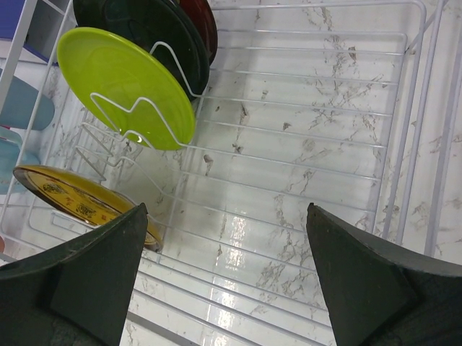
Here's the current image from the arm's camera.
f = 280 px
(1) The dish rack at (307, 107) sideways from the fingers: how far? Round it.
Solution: That's 8 cm right.
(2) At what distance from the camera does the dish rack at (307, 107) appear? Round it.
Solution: The camera is 29 cm from the dish rack at (307, 107).
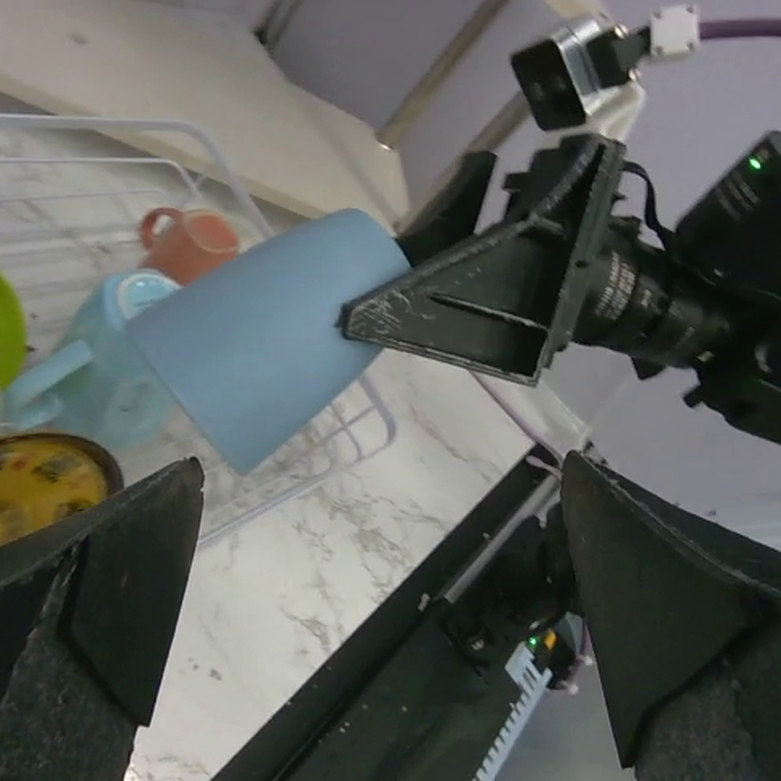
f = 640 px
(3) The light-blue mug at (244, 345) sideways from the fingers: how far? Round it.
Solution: That's 5 cm left.
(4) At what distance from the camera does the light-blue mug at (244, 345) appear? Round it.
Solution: The camera is 23 cm from the light-blue mug at (244, 345).
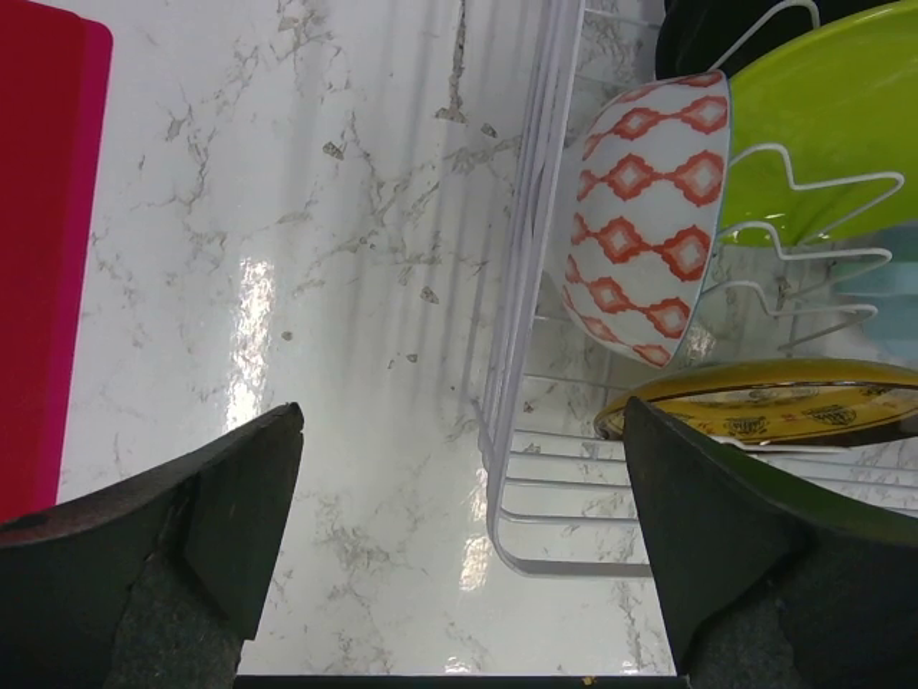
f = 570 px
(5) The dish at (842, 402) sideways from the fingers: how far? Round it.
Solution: That's 16 cm right.
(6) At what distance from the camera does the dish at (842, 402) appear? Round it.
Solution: The camera is 23 cm from the dish at (842, 402).
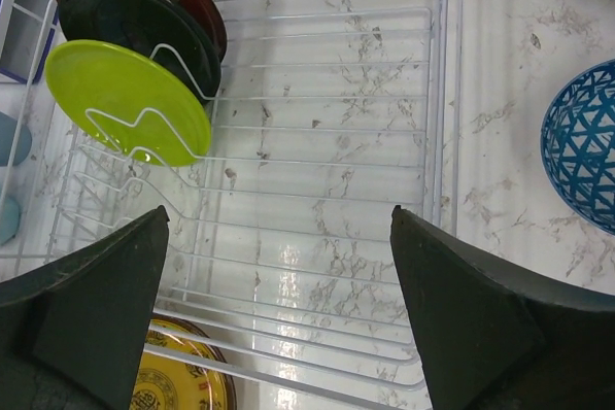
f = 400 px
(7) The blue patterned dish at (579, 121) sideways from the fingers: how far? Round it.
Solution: That's 21 cm right.
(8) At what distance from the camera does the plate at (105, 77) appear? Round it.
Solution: The camera is 32 cm from the plate at (105, 77).
